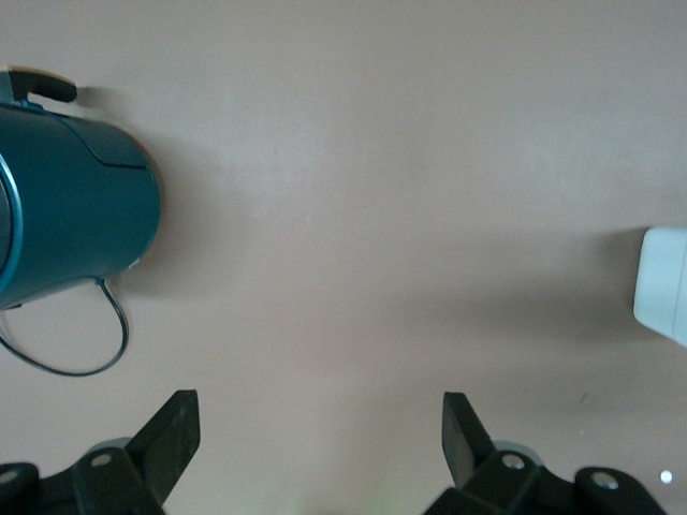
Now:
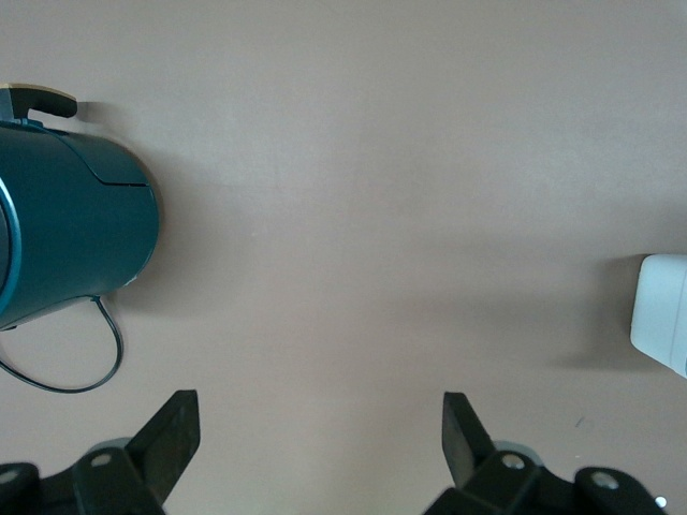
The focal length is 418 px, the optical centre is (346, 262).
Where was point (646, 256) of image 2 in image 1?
[648, 229]
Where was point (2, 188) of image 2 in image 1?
[3, 166]
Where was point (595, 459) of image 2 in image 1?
[599, 436]
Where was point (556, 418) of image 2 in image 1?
[560, 394]
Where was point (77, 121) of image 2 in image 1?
[77, 106]
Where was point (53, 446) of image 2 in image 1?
[63, 430]
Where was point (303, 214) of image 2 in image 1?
[302, 194]
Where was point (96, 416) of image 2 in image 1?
[103, 400]
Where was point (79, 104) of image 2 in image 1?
[79, 89]
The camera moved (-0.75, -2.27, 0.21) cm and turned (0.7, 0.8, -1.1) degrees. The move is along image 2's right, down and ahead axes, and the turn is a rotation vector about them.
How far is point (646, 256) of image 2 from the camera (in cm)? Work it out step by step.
Match in image 1: (648, 229)
Lens distortion: small
Corrected for the turn = (648, 229) rotated by (-0.7, -0.8, 1.1) degrees = (639, 240)
Parallax in y = 240 - 256 = -16 px
Pixels from centre = 240 - 262 = -22 px
Depth = (focal length * move down - pixels from centre * move ahead) / parallax = (418 * (-2.27) - (-22) * 0.21) / (-16) = (-948.86 - (-4.62)) / (-16) = -944.24 / (-16) = 59.0 cm
